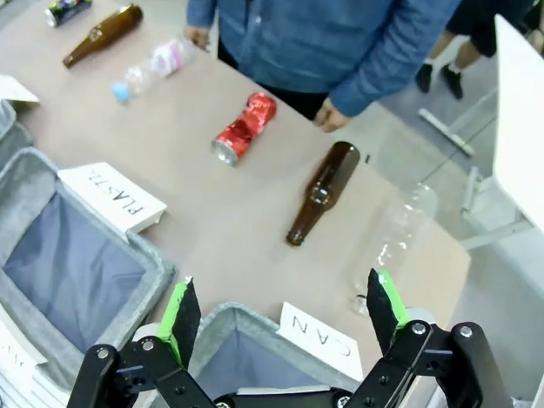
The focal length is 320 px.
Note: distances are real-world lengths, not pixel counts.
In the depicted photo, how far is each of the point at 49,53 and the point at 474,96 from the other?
8.891ft

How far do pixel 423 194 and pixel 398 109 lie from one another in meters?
1.49

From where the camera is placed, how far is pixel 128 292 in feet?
1.31

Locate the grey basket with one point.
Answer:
(227, 322)

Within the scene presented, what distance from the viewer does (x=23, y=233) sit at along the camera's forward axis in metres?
0.39

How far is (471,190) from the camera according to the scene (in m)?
1.77

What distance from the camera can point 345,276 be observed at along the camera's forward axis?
49.0 centimetres

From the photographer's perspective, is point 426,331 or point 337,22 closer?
point 426,331

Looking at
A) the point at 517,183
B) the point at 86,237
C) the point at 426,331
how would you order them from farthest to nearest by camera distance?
the point at 517,183 > the point at 86,237 > the point at 426,331

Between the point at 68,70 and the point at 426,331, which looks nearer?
the point at 426,331

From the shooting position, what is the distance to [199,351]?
38.1cm

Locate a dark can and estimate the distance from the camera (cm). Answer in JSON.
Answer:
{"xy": [68, 9], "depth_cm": 51.2}

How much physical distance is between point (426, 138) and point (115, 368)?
210.8cm

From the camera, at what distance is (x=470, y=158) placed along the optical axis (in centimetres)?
189.3

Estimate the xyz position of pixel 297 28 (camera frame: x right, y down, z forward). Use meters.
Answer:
(0.044, -0.307, 0.497)

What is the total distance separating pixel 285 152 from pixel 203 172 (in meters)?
0.14

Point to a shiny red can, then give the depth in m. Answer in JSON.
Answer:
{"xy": [245, 128], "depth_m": 0.486}

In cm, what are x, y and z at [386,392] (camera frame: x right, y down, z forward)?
(3.1, 5.0, 7.0)

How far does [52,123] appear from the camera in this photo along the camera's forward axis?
0.46 metres

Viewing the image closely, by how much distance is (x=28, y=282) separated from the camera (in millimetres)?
370
